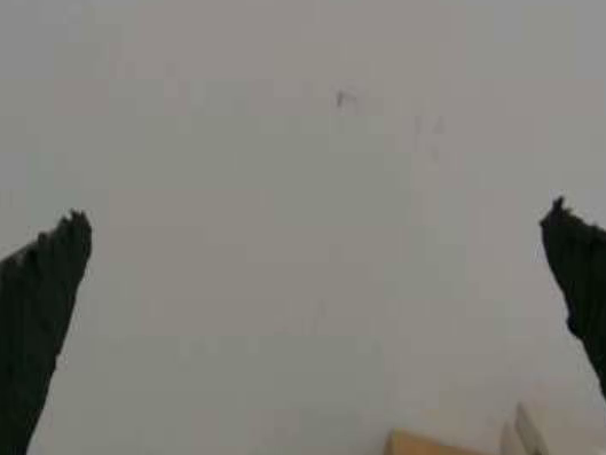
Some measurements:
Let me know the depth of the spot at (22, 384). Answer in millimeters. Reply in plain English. Estimated at 95 mm.
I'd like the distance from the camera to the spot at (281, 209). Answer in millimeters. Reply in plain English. Roughly 586 mm from the viewpoint.
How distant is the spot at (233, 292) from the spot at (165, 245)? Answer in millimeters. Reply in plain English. Close to 82 mm.
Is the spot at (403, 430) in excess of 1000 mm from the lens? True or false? false
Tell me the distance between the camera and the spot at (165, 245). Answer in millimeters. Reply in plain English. Approximately 595 mm.
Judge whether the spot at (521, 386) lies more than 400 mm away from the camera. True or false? true
